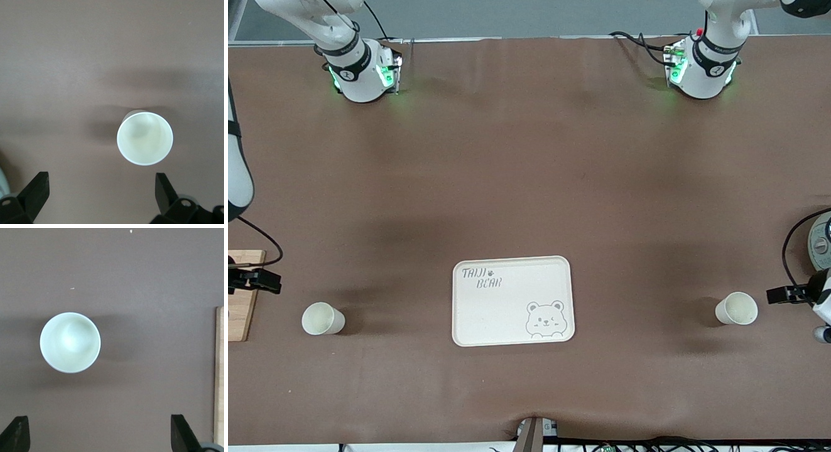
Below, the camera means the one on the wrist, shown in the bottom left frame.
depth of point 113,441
39.6 cm

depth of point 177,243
36.3 cm

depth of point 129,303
37.3 cm

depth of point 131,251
36.5 cm

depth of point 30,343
38.0 cm

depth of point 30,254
36.6 cm

